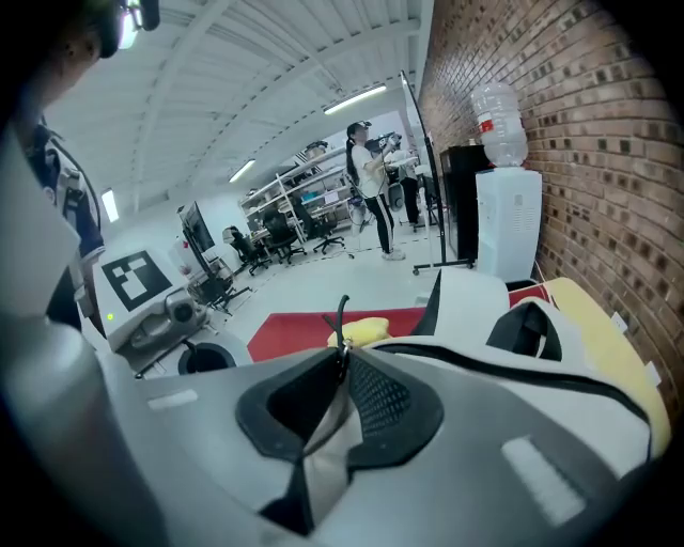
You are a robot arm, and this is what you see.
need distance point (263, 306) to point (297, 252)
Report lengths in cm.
Estimated: 163.0 centimeters.

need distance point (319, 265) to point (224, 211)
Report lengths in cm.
Estimated: 361.0 centimeters.

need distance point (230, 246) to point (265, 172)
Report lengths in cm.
Estimated: 267.3 centimeters.

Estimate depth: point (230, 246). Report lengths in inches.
It's 154.5 inches away.

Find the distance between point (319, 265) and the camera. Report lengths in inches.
About 102.7 inches from the camera.

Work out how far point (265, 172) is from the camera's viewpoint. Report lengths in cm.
It's roughly 451.6 centimeters from the lens.

